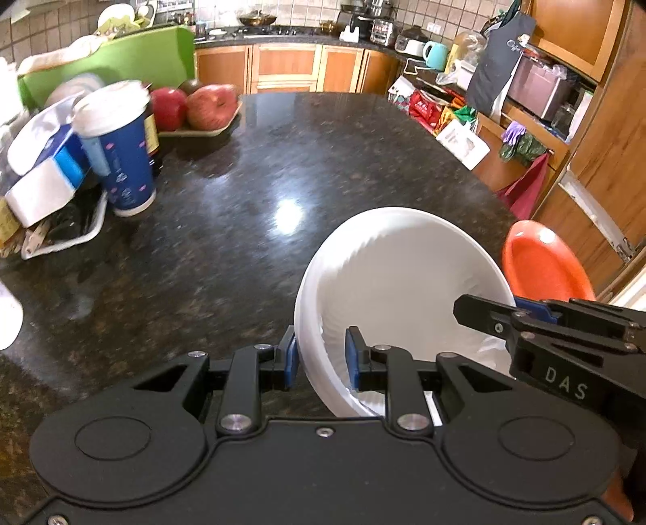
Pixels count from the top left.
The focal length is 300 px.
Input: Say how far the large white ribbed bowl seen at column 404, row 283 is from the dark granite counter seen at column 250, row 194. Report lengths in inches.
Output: Estimated: 9.6 inches.
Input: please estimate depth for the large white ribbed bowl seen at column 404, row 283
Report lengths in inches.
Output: Depth: 7.2 inches.
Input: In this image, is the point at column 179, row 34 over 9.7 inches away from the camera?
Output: yes
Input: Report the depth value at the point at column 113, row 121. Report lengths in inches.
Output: It's about 8.3 inches away.
